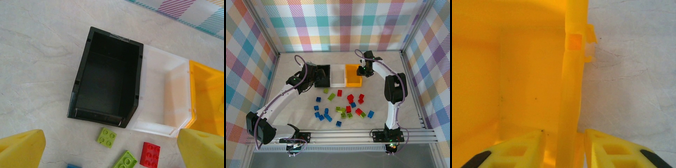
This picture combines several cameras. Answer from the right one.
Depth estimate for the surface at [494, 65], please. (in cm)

I'd estimate 15.6 centimetres.

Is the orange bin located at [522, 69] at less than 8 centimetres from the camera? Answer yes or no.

no

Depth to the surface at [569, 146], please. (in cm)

Roughly 7.0 centimetres from the viewpoint.

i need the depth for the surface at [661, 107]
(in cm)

Close to 12.6 centimetres.

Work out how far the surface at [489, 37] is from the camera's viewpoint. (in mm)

It's about 143 millimetres away.

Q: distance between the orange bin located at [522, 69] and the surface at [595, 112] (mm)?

~95 millimetres

